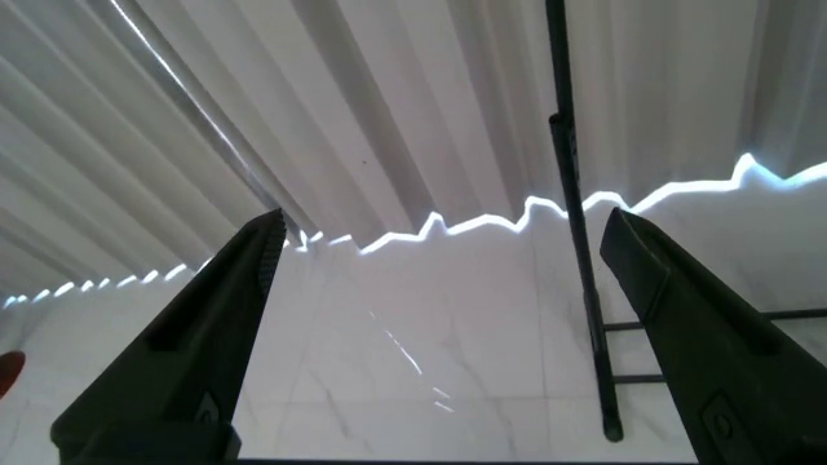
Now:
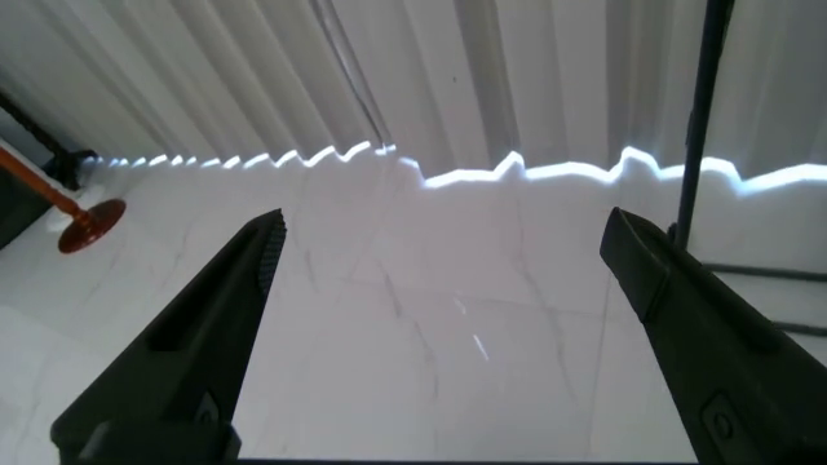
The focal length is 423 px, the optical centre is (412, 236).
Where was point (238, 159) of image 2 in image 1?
[156, 273]
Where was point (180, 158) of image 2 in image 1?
[90, 282]
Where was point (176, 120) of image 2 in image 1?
[75, 247]
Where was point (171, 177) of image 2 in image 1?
[81, 305]
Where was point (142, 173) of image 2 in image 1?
[46, 308]
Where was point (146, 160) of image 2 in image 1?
[50, 292]
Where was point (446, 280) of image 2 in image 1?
[390, 364]
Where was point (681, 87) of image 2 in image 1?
hidden
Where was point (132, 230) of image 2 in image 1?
[45, 377]
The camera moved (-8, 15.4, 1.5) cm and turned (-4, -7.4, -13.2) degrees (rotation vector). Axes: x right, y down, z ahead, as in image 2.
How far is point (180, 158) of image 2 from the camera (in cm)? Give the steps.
Same point in image 1: (90, 282)
Lens distortion: small
Corrected for the turn = (90, 282) rotated by (4, 7.4, 13.2) degrees = (170, 187)
Disparity in y = 187 - 158 = 29 px
Pixels from centre = 187 - 236 = -49 px
Depth = (focal length * move down - pixels from centre * move ahead) / disparity = (423 * 15.4 - (-49) * 1.5) / 29 = (6514.2 - (-73.5)) / 29 = 6587.7 / 29 = 227.2 cm
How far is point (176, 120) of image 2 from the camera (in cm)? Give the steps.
Same point in image 1: (75, 247)
Lens distortion: small
Corrected for the turn = (75, 247) rotated by (4, 7.4, 13.2) degrees = (163, 153)
Disparity in y = 153 - 120 = 33 px
Pixels from centre = 153 - 236 = -83 px
Depth = (focal length * move down - pixels from centre * move ahead) / disparity = (423 * 15.4 - (-83) * 1.5) / 33 = (6514.2 - (-124.5)) / 33 = 6638.7 / 33 = 201.2 cm
